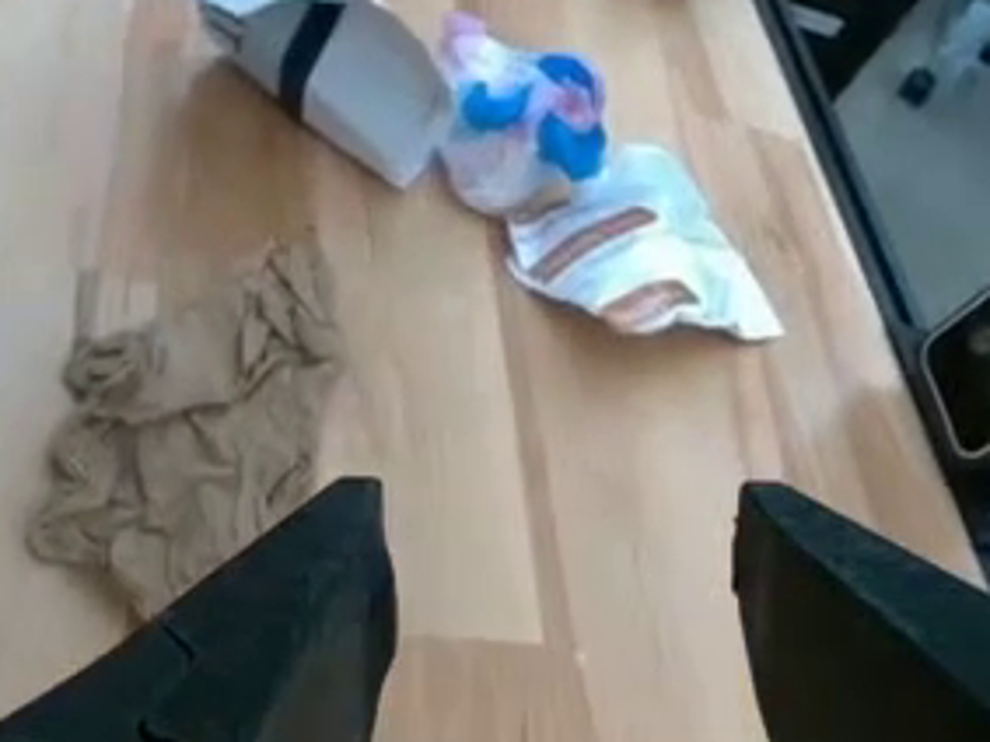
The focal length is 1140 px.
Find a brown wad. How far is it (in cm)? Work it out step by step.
Pixel: (180, 404)
Edges: (68, 394), (317, 452)
Apparent span = √((317 − 68)² + (452 − 394)²) = 256 px
Real span ≈ 5.3 cm
Depth = focal length × real span / apparent span = 1140 × 5.3 / 256 = 23.6 cm
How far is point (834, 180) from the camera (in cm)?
41.4
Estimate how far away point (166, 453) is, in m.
0.231
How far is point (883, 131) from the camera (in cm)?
215.0
